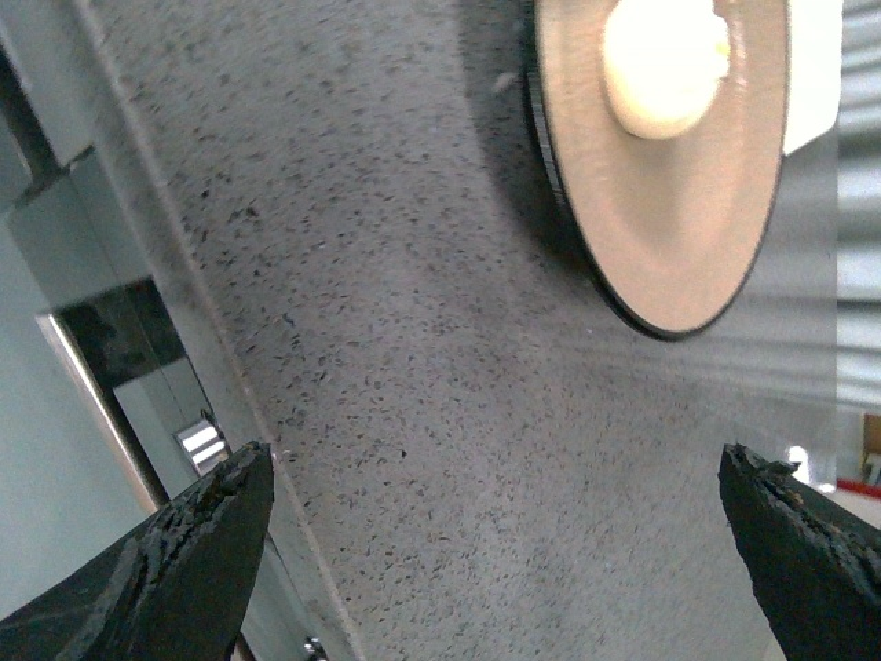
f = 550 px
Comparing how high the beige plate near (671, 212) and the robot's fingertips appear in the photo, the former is higher.
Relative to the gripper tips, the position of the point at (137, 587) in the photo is lower.
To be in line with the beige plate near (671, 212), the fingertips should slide 10.0cm right.
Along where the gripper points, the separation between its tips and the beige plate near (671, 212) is 17.6cm.
